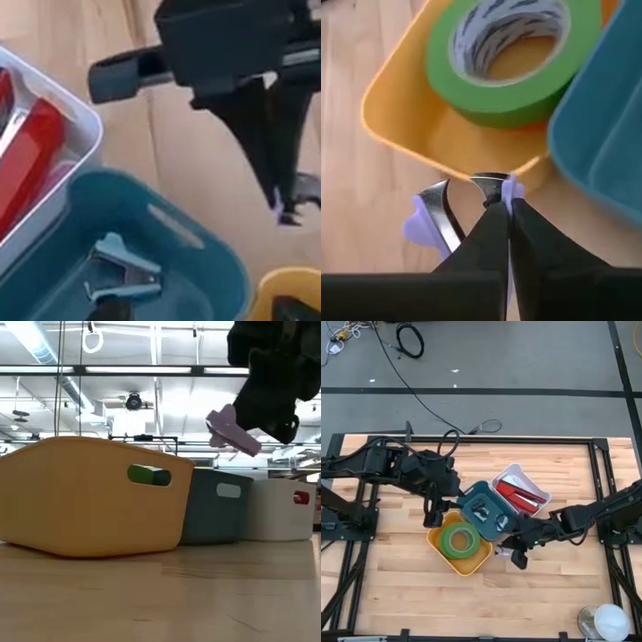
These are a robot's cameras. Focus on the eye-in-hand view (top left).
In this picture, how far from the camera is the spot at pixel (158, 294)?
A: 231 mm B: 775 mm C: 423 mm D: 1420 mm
C
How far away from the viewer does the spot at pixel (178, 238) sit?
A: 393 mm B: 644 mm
A
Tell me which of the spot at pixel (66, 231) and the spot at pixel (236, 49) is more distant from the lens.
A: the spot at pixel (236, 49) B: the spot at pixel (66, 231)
B
